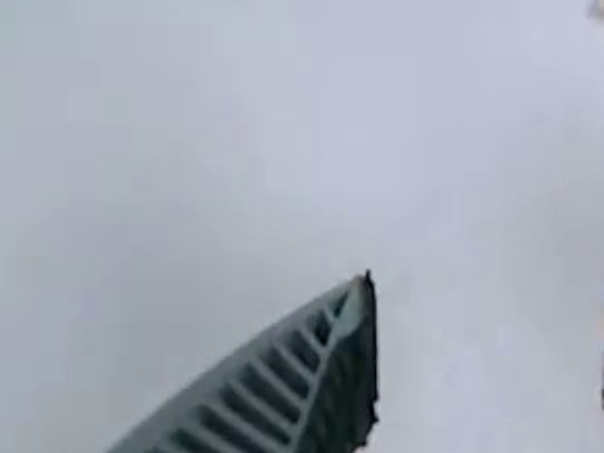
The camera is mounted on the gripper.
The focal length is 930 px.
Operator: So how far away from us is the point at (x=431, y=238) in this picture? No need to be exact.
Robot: 30 centimetres
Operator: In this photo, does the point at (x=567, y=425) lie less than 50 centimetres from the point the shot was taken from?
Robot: yes
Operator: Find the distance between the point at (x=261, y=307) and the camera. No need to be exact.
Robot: 31 centimetres
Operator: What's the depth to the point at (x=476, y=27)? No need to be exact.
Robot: 33 centimetres
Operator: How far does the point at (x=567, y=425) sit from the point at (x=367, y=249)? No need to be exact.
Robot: 8 centimetres
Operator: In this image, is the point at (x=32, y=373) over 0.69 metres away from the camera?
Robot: no
